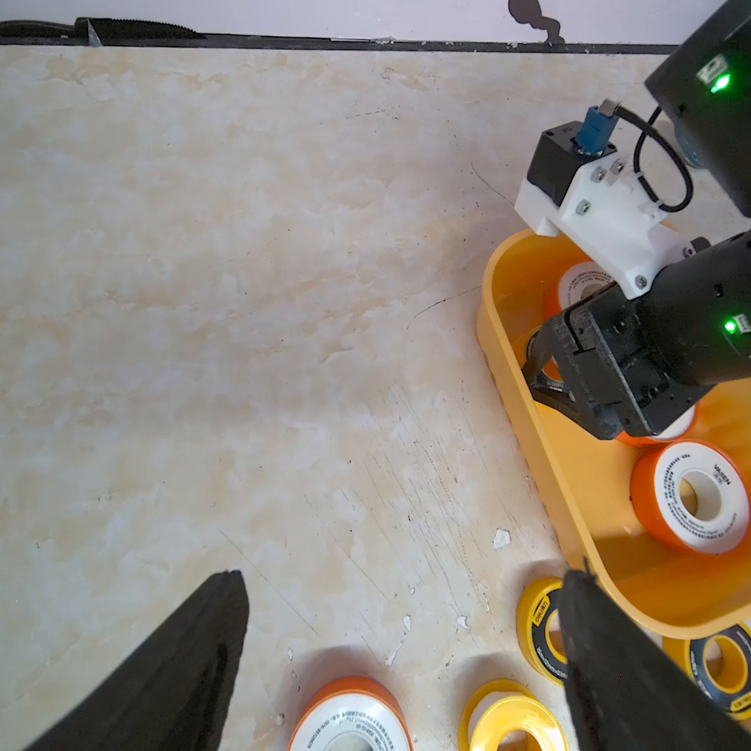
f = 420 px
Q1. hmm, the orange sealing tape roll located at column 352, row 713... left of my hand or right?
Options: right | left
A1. left

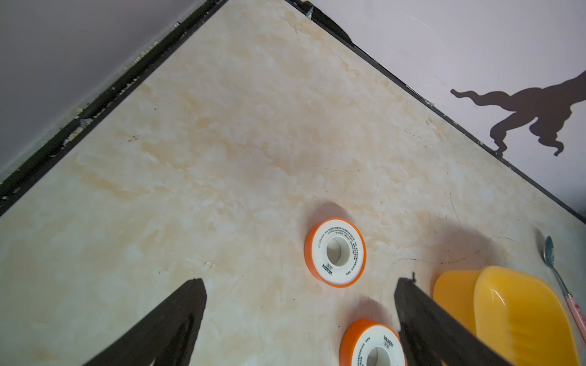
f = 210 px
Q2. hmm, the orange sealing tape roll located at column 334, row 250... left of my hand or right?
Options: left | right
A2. right

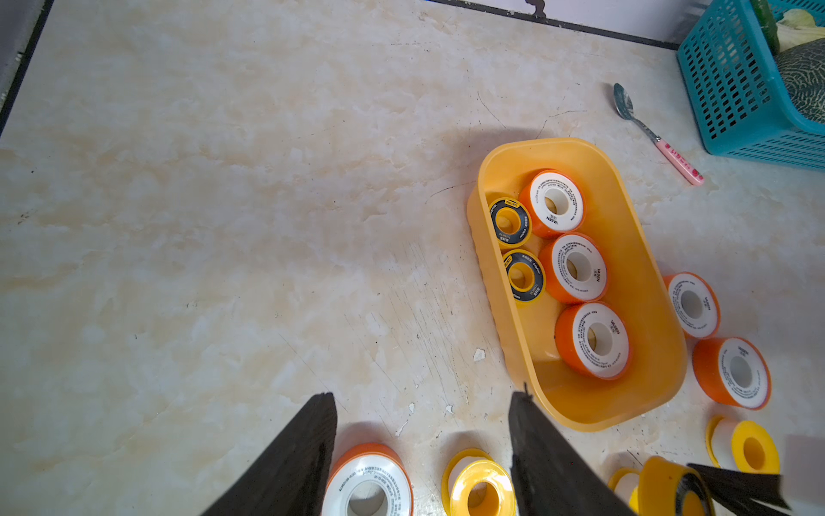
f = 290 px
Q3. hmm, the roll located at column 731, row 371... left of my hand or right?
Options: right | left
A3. right

